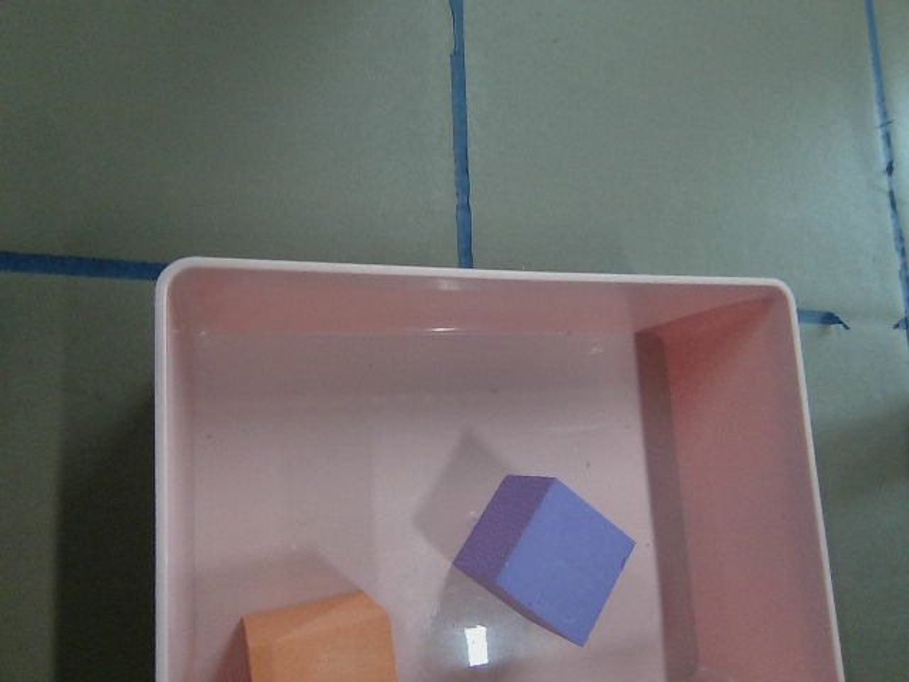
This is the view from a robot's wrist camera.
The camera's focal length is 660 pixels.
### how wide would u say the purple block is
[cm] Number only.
8.1

